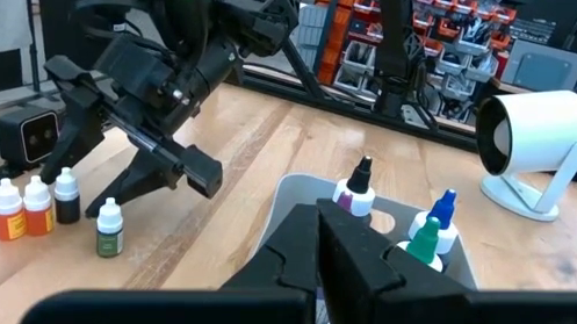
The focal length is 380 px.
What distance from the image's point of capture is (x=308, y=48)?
2.52m

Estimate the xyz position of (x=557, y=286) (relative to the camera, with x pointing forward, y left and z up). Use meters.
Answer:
(0.384, -0.270, -0.124)

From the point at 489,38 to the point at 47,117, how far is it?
2.19 m

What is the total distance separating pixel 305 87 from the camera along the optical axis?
718 millimetres

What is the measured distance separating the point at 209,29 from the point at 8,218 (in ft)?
0.72

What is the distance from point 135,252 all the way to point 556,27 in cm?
423.1

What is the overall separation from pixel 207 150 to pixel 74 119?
0.605ft

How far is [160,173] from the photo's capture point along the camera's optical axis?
311 millimetres

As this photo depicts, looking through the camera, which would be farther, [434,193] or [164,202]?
[434,193]

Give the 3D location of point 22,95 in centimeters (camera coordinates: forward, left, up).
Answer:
(224.6, 164.0, 40.8)

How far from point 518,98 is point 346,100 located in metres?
0.31

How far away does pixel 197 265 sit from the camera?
0.30 meters

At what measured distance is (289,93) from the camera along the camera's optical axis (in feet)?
2.37

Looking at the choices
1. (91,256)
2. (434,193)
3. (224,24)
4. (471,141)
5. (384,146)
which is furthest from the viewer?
(471,141)

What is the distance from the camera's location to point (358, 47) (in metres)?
2.35

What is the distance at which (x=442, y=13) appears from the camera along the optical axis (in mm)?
2018

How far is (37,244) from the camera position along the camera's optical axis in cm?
27.9

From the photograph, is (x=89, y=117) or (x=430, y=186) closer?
(x=89, y=117)

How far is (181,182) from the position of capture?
0.40 metres

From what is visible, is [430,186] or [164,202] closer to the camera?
[164,202]

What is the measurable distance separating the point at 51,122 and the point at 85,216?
120mm

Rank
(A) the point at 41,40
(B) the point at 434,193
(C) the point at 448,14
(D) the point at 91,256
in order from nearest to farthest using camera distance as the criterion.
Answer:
1. (D) the point at 91,256
2. (B) the point at 434,193
3. (C) the point at 448,14
4. (A) the point at 41,40

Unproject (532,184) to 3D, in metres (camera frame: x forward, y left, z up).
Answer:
(0.571, -0.366, -0.033)
